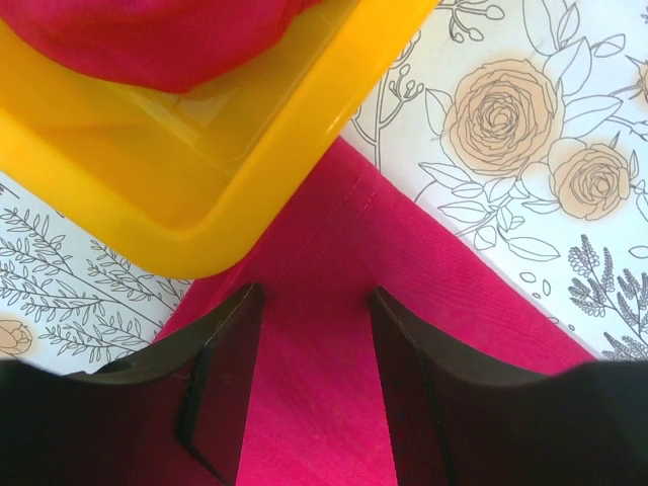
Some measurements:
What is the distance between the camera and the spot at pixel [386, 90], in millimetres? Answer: About 135 mm.
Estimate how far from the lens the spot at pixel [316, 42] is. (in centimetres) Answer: The spot at pixel [316, 42] sits about 12.7 cm away.
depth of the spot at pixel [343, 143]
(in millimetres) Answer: It's 138 mm away.
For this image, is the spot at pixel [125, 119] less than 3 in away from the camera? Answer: No
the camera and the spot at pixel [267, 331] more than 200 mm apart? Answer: No
